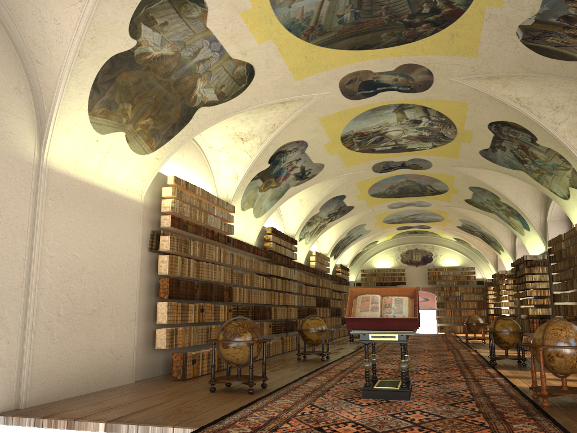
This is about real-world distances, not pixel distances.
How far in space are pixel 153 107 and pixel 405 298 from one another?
6419mm

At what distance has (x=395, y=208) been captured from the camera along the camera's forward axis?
28.9m

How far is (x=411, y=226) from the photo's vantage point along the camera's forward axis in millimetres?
35197

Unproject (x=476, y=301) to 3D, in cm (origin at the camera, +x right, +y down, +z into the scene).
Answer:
(1406, 562, 3726)

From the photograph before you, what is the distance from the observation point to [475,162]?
18507 millimetres

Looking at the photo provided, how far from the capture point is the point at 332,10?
9.97 metres

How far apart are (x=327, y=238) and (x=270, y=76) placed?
63.7 ft

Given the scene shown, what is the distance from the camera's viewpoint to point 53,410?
25.8ft

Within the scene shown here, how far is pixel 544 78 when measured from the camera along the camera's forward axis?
38.0 feet

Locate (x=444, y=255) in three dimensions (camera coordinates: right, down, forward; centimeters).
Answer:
(1203, 220, 3844)

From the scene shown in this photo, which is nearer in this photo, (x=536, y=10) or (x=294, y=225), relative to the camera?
(x=536, y=10)

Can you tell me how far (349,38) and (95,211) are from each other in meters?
6.55

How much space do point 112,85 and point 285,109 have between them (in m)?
5.62

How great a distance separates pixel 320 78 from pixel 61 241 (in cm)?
725

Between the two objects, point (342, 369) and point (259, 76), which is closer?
point (259, 76)

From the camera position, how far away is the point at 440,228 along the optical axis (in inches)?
1371

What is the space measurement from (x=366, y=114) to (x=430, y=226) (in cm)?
2123

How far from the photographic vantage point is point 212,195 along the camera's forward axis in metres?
14.1

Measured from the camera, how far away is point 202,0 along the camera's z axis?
883 centimetres

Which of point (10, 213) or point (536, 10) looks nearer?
point (10, 213)

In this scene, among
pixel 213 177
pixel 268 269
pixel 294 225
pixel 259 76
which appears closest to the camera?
pixel 259 76

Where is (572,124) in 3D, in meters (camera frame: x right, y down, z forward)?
(7.31, -2.63, 12.88)

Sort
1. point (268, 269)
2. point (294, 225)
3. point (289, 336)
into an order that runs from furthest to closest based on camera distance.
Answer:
point (294, 225), point (289, 336), point (268, 269)
